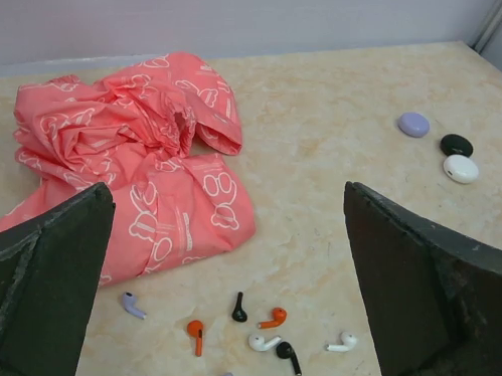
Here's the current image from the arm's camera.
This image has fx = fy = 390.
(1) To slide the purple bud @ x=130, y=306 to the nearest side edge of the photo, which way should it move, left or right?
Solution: left
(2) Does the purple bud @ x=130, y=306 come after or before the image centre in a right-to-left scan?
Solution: after
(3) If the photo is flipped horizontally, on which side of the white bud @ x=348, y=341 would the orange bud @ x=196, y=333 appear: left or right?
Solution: right
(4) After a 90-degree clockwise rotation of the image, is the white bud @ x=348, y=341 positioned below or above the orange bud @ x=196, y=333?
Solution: below
